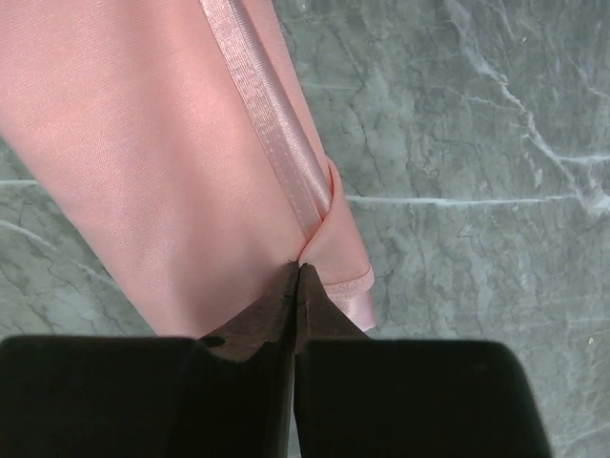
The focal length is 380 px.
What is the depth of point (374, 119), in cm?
14.8
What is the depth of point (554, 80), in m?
0.17
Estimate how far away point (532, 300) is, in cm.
21.6
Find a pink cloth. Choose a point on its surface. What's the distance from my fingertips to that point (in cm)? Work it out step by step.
Where the fingertips would meet: pixel (298, 273), depth ≈ 14.9 cm
Pink cloth: pixel (128, 114), depth ≈ 11.0 cm
Ahead = object depth - fingertip depth = 11.0 - 14.9 = -3.9 cm
Right of the fingertips ≈ -4.9 cm
Down from the fingertips ≈ -5.2 cm
Straight-line distance = √(ahead² + right² + down²) = √((-3.9)² + (-4.9)² + (-5.2)²) = 8.1 cm
